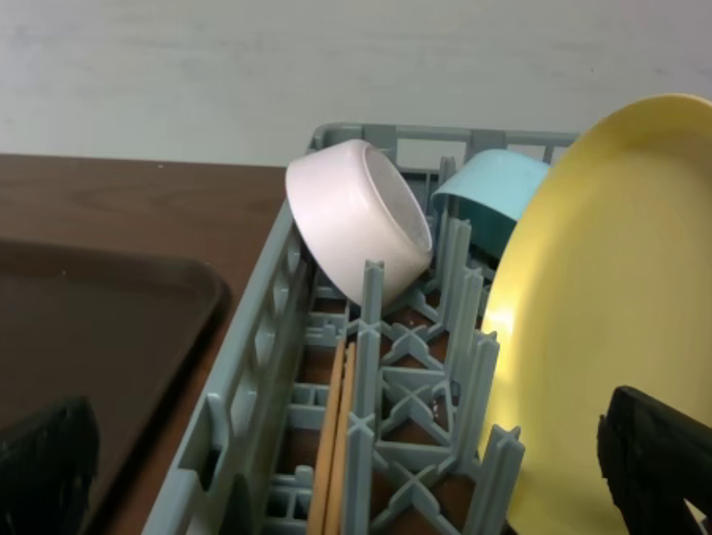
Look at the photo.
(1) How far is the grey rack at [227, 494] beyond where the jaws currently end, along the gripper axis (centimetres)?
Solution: 6.7cm.
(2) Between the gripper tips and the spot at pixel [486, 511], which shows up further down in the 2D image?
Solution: The spot at pixel [486, 511].
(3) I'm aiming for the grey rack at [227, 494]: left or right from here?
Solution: Left.
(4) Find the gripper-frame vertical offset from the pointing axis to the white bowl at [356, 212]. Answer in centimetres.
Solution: Down: 3.4cm.
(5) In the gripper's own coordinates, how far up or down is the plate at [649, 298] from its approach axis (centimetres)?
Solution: Down: 3.2cm.
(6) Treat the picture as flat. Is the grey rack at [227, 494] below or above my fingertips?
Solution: Below.
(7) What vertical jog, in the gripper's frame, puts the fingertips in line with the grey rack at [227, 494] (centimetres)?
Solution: Down: 9.6cm.
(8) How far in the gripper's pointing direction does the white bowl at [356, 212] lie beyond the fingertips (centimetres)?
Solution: 20.9cm.
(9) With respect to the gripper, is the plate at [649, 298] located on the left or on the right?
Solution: Right.
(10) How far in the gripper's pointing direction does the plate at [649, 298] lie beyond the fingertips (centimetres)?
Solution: 10.7cm.
